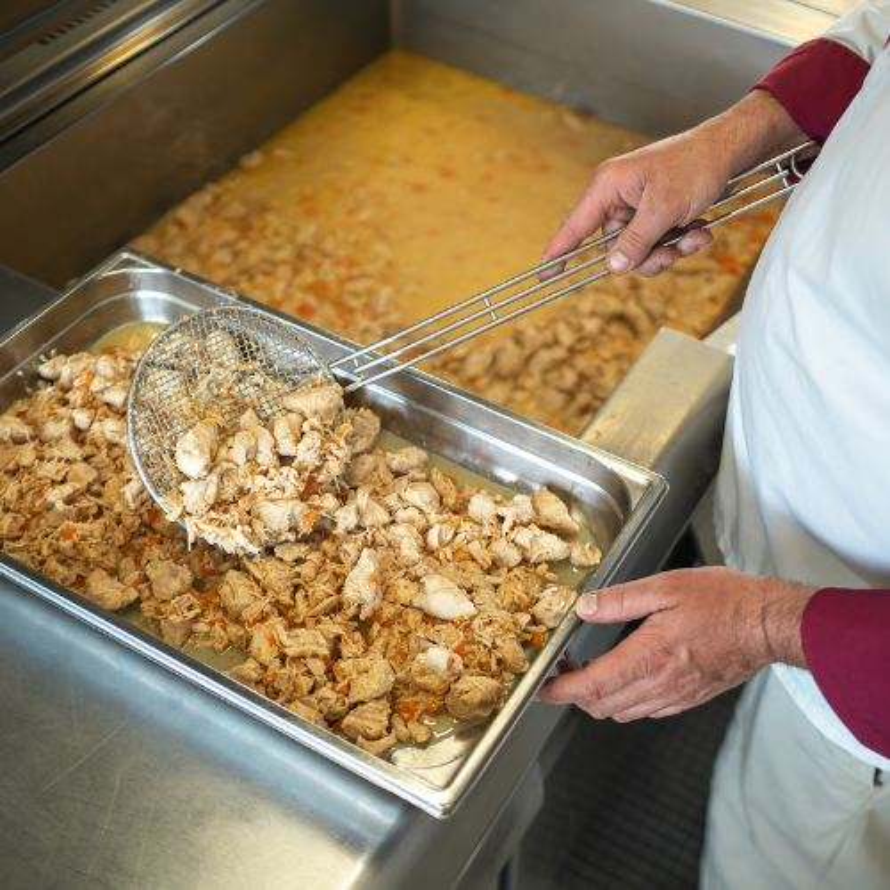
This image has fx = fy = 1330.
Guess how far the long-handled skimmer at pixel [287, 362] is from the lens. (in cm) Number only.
93.4
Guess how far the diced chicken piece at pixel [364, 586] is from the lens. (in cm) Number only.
83.8
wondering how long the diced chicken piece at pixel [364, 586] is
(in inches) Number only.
1.7
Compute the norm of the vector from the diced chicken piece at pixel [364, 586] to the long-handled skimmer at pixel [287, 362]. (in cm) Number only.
18.6
